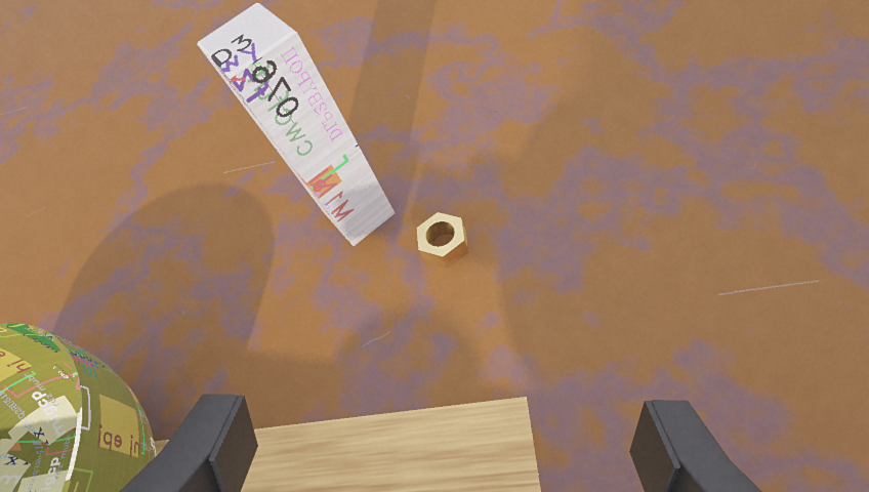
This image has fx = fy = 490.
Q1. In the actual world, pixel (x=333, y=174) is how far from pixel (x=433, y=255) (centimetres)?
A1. 5

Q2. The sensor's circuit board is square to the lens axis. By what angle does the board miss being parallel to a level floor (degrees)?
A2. 35

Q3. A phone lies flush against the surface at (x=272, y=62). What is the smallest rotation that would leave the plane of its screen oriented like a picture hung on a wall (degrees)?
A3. 0

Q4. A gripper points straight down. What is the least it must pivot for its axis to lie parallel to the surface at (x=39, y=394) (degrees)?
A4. 26

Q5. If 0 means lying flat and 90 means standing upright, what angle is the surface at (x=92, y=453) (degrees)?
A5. 89

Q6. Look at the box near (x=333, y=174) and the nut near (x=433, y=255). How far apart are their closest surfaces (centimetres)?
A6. 2

